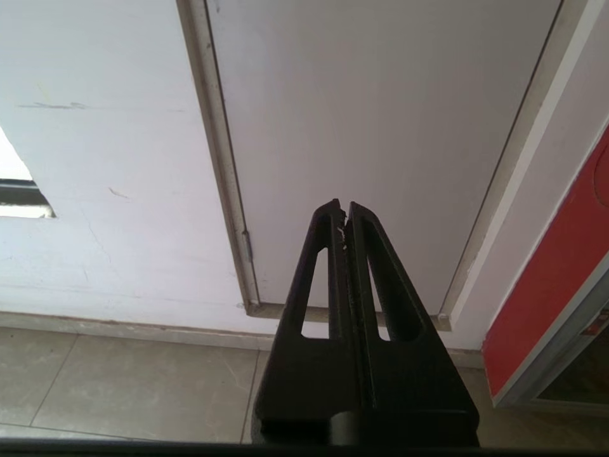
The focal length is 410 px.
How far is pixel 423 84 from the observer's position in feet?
2.190

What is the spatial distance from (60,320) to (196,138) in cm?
88.8

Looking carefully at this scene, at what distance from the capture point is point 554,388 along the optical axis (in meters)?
0.907

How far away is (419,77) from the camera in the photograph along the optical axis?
66.2 centimetres

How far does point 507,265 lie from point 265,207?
54.5cm

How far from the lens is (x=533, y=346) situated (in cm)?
82.2

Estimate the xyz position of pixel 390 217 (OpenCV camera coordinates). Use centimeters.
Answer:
(18.3, -2.5, 87.8)

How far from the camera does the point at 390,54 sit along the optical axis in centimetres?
64.0

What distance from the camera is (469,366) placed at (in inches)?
47.23

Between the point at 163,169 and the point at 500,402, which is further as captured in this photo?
the point at 500,402

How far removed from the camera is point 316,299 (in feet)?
3.685

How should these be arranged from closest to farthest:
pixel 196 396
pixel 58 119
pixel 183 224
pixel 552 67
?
pixel 552 67 < pixel 58 119 < pixel 183 224 < pixel 196 396

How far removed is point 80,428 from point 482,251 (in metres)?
1.145

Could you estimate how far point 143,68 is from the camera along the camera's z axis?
66.7 centimetres

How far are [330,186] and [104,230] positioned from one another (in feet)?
1.782

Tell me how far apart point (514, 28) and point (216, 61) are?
0.461 m

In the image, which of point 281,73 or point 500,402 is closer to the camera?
point 281,73

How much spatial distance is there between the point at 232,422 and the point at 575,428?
920mm

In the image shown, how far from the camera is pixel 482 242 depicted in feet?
2.935

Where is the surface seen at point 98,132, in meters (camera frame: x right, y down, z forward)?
(-0.384, -0.178, 0.765)

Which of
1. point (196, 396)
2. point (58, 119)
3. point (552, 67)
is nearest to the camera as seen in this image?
point (552, 67)

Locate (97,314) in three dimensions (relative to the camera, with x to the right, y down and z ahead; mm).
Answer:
(-625, 258, 1238)

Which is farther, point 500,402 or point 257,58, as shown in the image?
point 500,402
